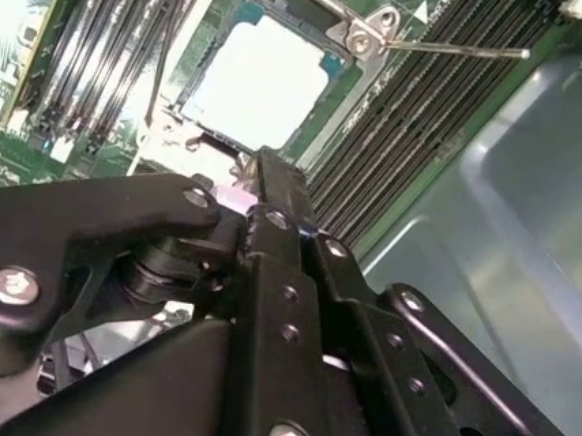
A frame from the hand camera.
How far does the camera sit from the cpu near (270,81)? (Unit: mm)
216 millimeters or so.
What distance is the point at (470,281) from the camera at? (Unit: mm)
Close to 209 millimeters.
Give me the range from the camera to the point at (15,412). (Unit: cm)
Somewhere near 6.3 centimeters.
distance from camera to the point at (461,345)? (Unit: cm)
I'd say 11.6 centimeters.
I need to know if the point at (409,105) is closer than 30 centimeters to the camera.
Yes.
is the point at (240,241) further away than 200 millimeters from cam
No.
